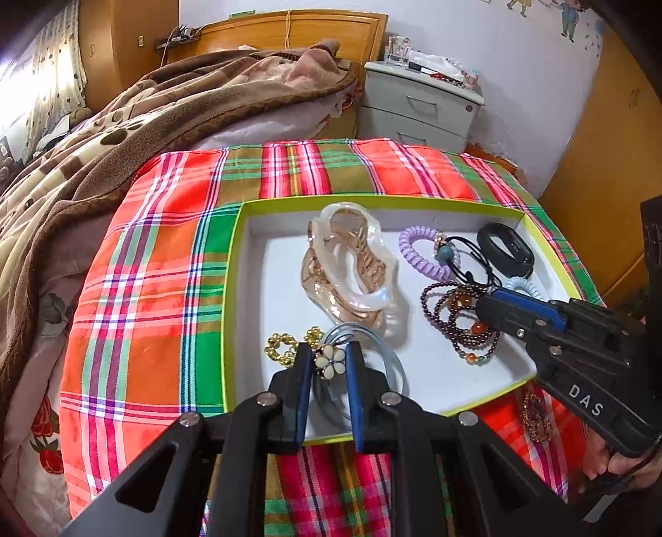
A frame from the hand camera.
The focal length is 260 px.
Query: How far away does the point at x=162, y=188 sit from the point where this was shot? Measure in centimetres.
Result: 21.8 centimetres.
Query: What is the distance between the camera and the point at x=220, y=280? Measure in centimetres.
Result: 16.6 centimetres.
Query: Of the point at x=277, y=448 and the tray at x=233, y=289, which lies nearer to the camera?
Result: The point at x=277, y=448.
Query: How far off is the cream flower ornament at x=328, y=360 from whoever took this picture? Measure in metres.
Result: 0.120 metres.
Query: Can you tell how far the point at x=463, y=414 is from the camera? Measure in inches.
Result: 2.6 inches.
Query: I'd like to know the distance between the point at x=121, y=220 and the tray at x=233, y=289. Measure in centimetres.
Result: 18.4 centimetres.
